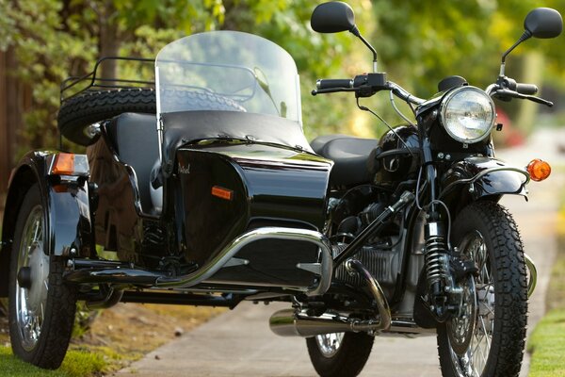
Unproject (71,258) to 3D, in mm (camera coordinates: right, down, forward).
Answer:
(-1013, 336, 11523)

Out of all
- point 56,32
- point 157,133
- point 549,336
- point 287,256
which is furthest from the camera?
point 56,32

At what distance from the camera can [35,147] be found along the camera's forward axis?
967 inches

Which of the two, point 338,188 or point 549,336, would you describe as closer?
point 338,188

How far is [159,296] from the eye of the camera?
39.5 ft

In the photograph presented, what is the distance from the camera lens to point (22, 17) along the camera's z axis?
2119 centimetres

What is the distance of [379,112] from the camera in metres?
38.8

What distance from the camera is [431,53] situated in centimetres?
5012

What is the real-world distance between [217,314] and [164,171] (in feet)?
27.1

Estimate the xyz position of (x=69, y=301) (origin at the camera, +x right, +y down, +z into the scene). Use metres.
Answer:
(-1.04, 0.55, 11.69)

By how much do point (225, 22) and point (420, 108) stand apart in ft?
48.2

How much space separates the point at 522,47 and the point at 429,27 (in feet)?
17.3

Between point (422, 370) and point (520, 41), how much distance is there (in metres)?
3.28

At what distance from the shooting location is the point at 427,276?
10.0 m

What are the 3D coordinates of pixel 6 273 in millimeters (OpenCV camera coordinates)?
(-1525, 470, 13266)

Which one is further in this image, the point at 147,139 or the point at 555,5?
the point at 555,5

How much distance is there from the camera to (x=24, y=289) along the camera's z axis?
41.7 feet

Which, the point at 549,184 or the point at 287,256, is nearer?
the point at 287,256

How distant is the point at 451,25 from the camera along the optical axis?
46.7m

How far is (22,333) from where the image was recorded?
41.0ft

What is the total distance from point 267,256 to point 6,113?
2037cm

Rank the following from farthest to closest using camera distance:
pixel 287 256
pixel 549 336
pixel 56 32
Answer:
pixel 56 32 → pixel 549 336 → pixel 287 256

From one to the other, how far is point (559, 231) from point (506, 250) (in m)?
21.4
